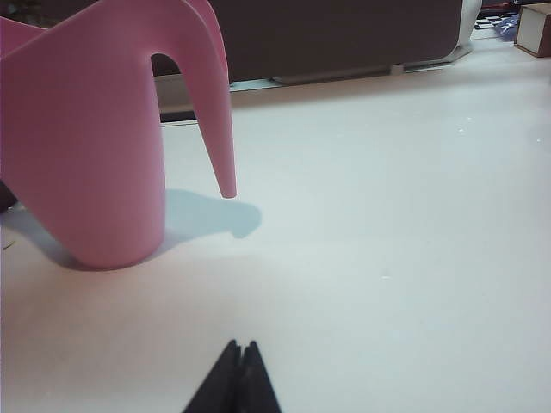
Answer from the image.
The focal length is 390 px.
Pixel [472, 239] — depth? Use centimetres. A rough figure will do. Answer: 33
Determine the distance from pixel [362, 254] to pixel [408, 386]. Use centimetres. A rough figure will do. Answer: 12
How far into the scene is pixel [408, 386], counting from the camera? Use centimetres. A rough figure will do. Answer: 23
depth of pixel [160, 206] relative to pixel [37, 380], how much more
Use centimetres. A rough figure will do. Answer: 8
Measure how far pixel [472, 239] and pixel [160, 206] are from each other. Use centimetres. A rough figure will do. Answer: 27
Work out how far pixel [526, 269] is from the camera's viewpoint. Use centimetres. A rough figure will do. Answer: 29
